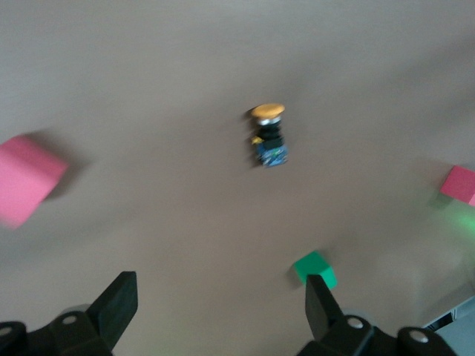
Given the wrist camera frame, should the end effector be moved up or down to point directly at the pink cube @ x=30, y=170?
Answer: up
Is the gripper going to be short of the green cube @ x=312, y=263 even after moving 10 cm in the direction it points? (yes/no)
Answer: yes
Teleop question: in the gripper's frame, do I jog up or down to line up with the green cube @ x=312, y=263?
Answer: down
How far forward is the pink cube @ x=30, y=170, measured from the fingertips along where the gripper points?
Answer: 12.1 cm
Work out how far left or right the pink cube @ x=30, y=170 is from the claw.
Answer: left 19.5 cm
